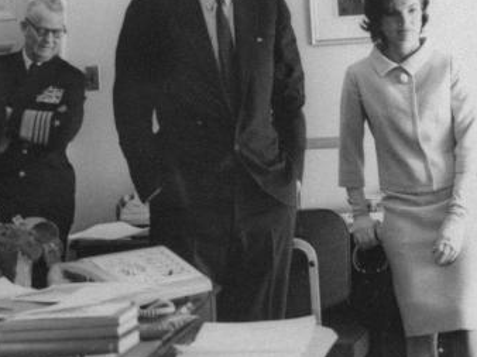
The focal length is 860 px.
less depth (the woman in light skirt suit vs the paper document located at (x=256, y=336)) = the paper document
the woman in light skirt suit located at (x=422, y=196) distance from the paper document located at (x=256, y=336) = 1.27 m
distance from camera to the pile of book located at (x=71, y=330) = 1.62 m
